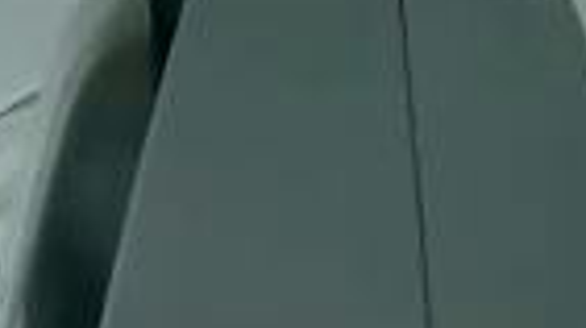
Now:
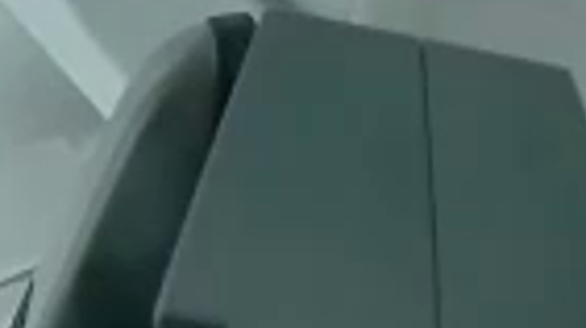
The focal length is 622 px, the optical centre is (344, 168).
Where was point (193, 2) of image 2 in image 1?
out of view
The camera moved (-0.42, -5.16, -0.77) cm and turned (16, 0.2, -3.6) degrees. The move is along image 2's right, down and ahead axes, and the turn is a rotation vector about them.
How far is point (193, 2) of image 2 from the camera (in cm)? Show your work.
Same point in image 1: out of view, so can't triangulate
Depth ≈ 29.4 cm
